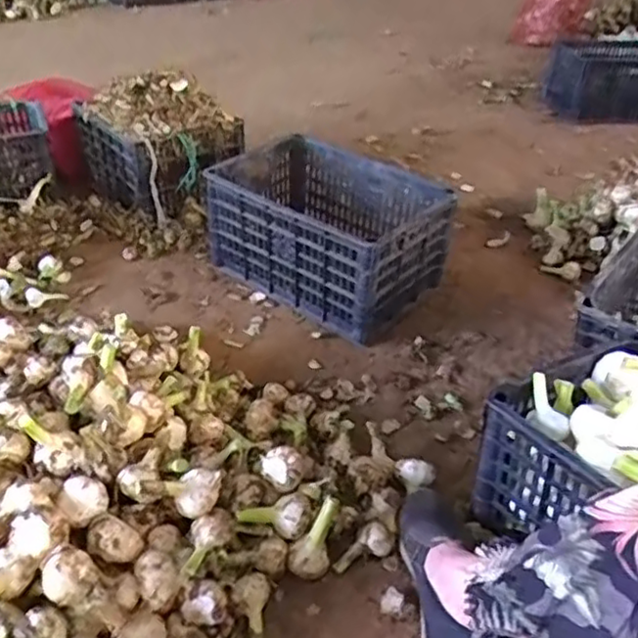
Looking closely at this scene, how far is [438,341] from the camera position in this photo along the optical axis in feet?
4.036

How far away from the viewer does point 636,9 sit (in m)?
1.726

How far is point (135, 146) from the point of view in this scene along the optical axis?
1409 millimetres

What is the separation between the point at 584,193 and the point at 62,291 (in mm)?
1173

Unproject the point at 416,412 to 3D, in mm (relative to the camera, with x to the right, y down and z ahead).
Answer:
(163, 157, 1101)

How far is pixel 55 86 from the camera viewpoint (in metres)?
1.735

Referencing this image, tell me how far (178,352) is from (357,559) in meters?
0.484

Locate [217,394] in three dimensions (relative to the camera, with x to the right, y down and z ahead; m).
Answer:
(-0.160, 0.120, 1.037)

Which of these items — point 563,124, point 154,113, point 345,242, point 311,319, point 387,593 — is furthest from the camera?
point 563,124

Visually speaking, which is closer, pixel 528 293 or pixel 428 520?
pixel 428 520

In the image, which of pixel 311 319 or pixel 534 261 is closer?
pixel 311 319

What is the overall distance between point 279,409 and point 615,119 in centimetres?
132.9

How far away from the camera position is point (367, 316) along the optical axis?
1199 mm

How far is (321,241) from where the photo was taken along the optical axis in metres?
1.169

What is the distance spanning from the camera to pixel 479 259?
1.419 m

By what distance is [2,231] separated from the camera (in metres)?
1.401

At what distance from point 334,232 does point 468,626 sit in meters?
0.657

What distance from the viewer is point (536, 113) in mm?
1907

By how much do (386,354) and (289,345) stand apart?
18.7cm

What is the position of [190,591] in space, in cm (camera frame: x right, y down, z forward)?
(-14.6, 30.9, 74.6)

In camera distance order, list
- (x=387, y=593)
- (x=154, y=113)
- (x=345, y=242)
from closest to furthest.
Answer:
(x=387, y=593) → (x=345, y=242) → (x=154, y=113)

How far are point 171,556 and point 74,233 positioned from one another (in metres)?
0.933

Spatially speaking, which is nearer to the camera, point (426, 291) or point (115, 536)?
point (115, 536)
